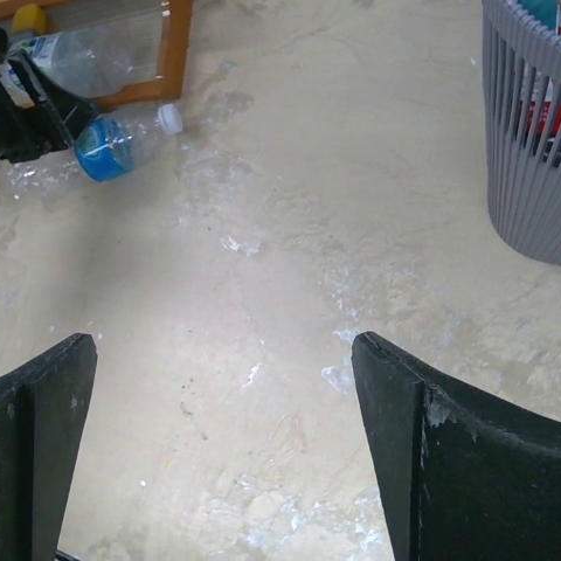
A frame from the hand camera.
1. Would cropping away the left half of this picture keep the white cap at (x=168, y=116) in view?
no
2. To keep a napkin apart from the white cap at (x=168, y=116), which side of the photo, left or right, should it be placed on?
right
